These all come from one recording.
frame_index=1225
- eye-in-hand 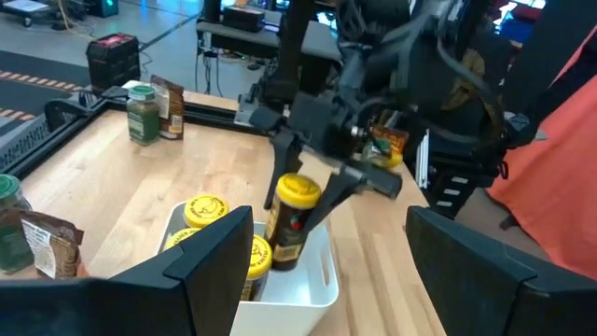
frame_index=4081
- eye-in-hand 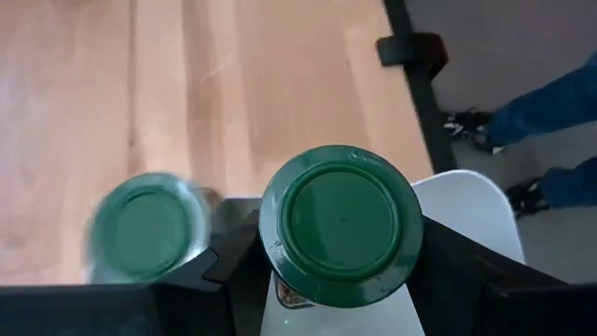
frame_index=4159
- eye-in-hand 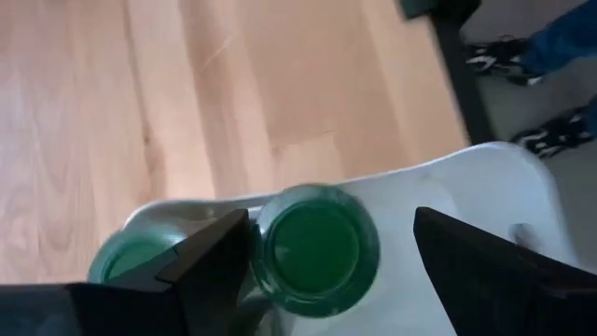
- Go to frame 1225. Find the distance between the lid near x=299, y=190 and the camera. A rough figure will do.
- 12 inches
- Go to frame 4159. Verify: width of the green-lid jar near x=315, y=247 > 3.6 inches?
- No
